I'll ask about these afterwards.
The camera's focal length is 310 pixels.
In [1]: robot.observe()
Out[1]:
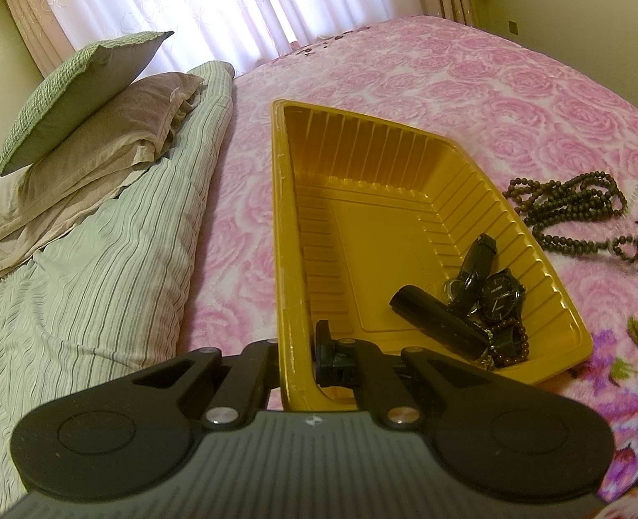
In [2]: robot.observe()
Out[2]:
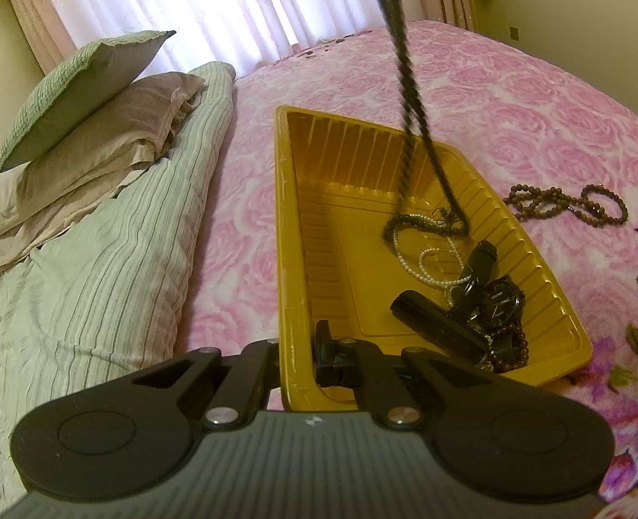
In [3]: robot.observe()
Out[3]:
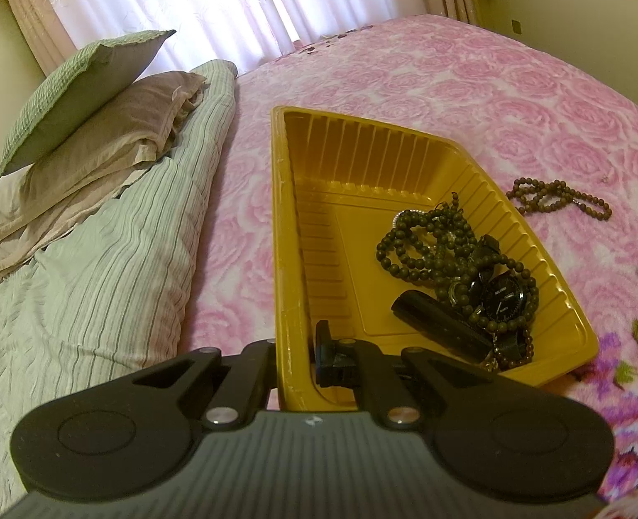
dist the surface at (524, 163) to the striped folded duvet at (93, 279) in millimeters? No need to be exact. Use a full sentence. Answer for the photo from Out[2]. The striped folded duvet at (93, 279) lies at a distance from the surface at (524, 163) of about 530 mm.
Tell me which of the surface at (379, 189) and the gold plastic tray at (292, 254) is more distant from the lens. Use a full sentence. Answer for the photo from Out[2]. Ranking the surface at (379, 189) and the gold plastic tray at (292, 254) by depth, the farther comes out as the surface at (379, 189).
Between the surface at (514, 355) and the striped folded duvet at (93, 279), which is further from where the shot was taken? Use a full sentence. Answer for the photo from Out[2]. Between the striped folded duvet at (93, 279) and the surface at (514, 355), the one lying at greater depth is the striped folded duvet at (93, 279).
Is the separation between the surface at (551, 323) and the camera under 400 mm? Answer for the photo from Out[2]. Yes.
